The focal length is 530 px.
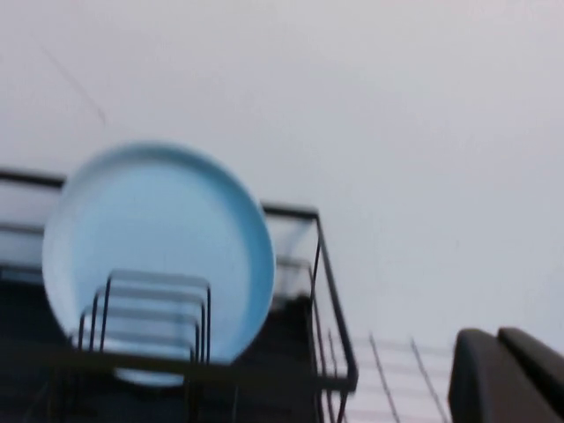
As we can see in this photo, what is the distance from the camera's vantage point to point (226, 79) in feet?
1.657

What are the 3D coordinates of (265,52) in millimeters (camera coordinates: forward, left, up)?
(498, 9, 154)

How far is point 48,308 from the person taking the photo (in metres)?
0.517

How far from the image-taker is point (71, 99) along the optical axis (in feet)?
1.661

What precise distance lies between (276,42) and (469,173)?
0.773 feet

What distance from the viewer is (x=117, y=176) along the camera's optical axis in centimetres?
46.6

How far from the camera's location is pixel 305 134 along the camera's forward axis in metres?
0.528

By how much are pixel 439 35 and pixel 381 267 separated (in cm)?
24.2

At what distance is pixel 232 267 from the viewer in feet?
1.597

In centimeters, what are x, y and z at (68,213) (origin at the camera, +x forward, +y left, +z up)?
(46.4, 17.9, 0.3)

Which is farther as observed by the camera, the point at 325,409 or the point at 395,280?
the point at 395,280

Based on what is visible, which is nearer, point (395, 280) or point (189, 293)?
point (189, 293)

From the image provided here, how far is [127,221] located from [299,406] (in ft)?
0.722

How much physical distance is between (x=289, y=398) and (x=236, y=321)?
0.265ft

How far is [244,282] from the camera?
48.7cm

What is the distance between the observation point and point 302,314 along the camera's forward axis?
0.581m

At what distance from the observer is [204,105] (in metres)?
0.513

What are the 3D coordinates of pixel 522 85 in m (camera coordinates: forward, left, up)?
(0.519, -0.239, 0.128)

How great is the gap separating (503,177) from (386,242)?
13.6cm

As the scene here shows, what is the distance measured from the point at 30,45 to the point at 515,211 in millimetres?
504
